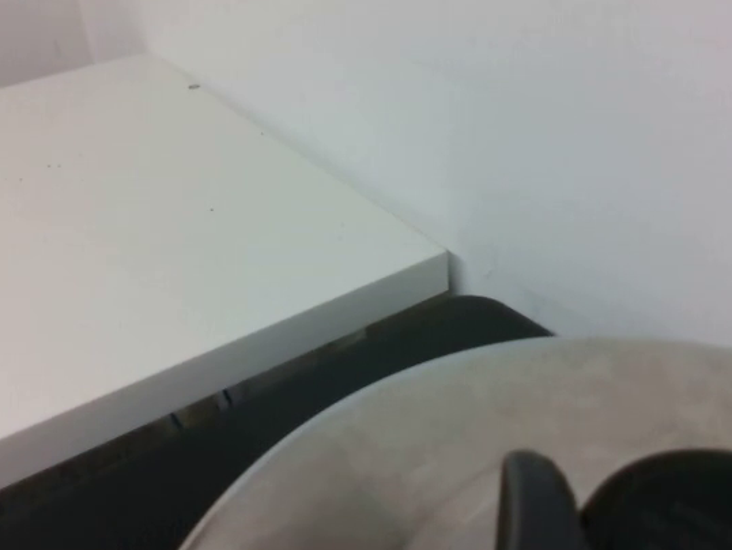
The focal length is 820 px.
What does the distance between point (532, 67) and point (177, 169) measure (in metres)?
0.352

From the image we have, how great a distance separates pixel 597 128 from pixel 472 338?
0.130 meters

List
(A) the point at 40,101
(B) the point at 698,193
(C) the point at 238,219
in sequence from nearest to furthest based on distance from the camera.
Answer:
(B) the point at 698,193 → (C) the point at 238,219 → (A) the point at 40,101

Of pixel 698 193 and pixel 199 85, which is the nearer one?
pixel 698 193

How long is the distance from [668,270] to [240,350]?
24.7cm

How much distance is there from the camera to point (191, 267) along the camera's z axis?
557 mm

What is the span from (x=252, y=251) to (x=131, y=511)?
23.3 centimetres

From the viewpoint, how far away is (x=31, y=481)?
0.451m

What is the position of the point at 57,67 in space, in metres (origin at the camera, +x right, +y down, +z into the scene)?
(-0.409, -0.276, 1.088)

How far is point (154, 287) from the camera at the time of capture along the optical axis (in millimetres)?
540

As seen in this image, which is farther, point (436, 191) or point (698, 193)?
point (436, 191)

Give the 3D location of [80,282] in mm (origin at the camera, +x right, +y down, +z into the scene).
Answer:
(-193, 5, 553)

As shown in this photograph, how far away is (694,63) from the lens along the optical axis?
34.2 centimetres

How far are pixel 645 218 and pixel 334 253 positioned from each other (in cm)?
22.5

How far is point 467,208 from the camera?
1.697 ft

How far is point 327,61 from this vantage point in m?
0.598

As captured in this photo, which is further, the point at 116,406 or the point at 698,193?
the point at 116,406

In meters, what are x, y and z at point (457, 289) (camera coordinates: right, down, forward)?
(0.063, 0.010, 0.559)

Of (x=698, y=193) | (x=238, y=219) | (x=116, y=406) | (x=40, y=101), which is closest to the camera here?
(x=698, y=193)

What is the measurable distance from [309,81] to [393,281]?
19.0 centimetres

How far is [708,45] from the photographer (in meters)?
0.334

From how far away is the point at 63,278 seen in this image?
559 millimetres

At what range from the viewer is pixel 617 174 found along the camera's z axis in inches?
15.78
